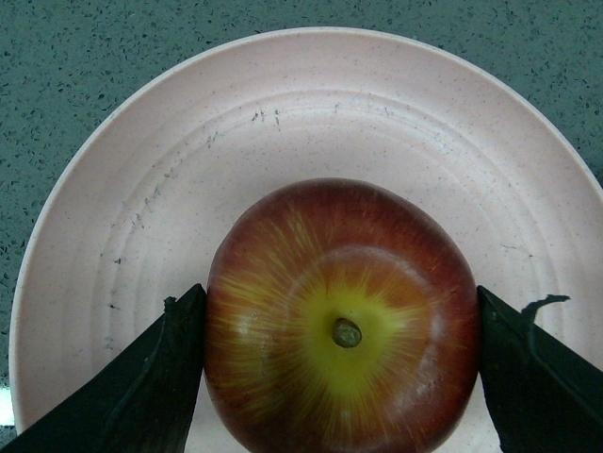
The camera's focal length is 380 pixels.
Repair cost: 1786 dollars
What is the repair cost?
The repair cost is 1786 dollars.
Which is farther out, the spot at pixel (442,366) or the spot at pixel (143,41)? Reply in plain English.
The spot at pixel (143,41), by depth.
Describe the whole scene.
A pale pink plate with scuff marks rests on a dark, speckled grey-green surface. On it is a round red fruit with yellow streaks around its stem, seen from above. Two black gripper fingers reach in from the lower left and lower right, on either side of the fruit.
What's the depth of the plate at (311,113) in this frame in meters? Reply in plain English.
The plate at (311,113) sits about 0.161 metres away.
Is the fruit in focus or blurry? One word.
Focus
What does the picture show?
A red and yellow apple sits on a pale pink plate between two dark gripper fingers.
